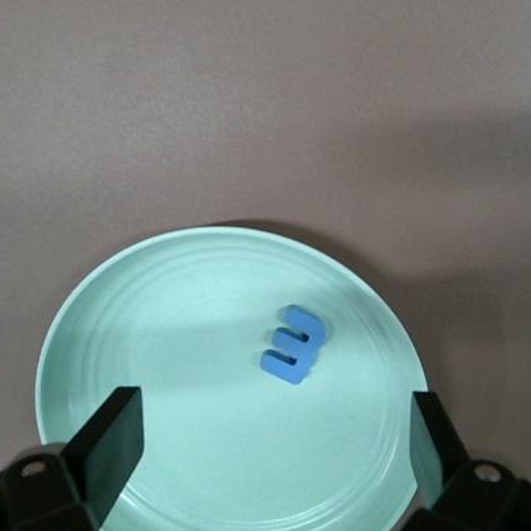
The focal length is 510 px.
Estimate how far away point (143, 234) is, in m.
0.27
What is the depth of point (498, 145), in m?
0.25
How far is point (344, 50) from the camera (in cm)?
24.5
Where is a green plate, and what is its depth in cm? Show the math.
Position in the image: (254, 453)
Edge pixels: (36, 383), (424, 383)
Size in the image = 424 - 36 = 388 px
True size ≈ 19.4 cm
Distance from the camera = focal length × true size / size in the image = 510 × 19.4 / 388 = 25.5 cm
